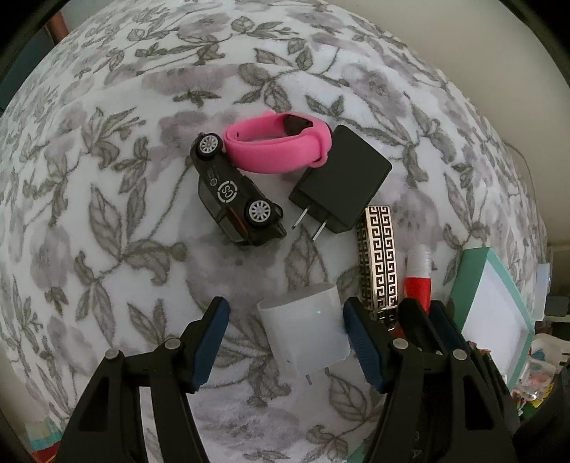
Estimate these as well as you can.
- how far between the surface at column 228, row 194 and the floral blanket at column 107, row 214
Reply in plain English.
- Between the surface at column 228, row 194 and the floral blanket at column 107, row 214, the distance is 95 mm.
- How far off is the surface at column 320, row 142 from the surface at column 209, row 167? Reply in plain English.
- Measured in 3D, the distance from the surface at column 209, row 167 to the surface at column 320, row 142 is 54 mm.
- Estimate depth: the surface at column 320, row 142. Reply in plain English.
- The surface at column 320, row 142 is at a depth of 91 mm.
- Estimate the distance between the camera and the floral blanket at column 107, row 214. Reply in plain English.
- The distance between the lens and the floral blanket at column 107, row 214 is 112 mm.
- Let me check the distance from the surface at column 291, row 427 to the surface at column 165, row 269. Reply in plain English.
- Going straight from the surface at column 291, row 427 to the surface at column 165, row 269 covers 140 mm.
- Say which is nearer to the lens: the surface at column 209, row 167 or the surface at column 291, row 427. Reply in plain English.
- Measured from the camera, the closer of the surface at column 209, row 167 and the surface at column 291, row 427 is the surface at column 209, row 167.
